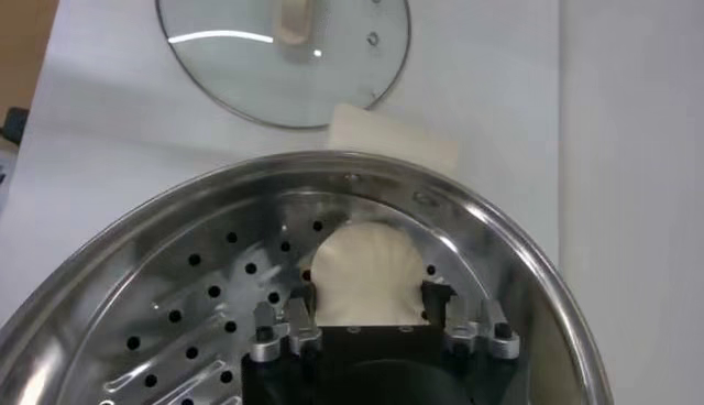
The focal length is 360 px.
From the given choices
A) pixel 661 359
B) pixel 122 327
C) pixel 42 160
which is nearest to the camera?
pixel 122 327

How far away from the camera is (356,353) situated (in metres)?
0.15

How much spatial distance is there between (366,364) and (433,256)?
13.7 cm

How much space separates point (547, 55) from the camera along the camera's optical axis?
50.4 cm

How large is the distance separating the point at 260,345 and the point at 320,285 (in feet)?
0.29

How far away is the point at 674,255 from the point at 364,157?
478 millimetres

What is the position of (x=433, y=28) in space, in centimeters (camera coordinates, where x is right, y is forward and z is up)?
(10.1, 46.2, 23.2)

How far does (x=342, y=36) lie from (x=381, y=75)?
6.4 centimetres

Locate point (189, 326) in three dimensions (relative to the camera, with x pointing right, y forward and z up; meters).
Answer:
(-0.097, 0.213, -0.069)

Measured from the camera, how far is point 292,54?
408mm

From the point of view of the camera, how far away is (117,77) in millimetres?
358

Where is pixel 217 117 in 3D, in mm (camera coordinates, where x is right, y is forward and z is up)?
(-144, 377, 96)

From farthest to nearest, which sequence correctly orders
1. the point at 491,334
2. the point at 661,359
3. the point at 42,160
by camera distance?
the point at 661,359 > the point at 42,160 > the point at 491,334

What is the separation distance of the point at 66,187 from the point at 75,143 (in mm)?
43

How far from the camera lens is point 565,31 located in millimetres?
512

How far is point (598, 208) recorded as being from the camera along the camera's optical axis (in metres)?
0.45

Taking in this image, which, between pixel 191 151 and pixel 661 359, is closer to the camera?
pixel 191 151

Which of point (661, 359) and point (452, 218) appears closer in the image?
point (452, 218)

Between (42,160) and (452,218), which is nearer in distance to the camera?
(452,218)

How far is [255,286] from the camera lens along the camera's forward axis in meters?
0.23

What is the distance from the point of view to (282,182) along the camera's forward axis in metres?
0.21

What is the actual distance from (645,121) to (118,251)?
561 millimetres

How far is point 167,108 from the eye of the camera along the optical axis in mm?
366
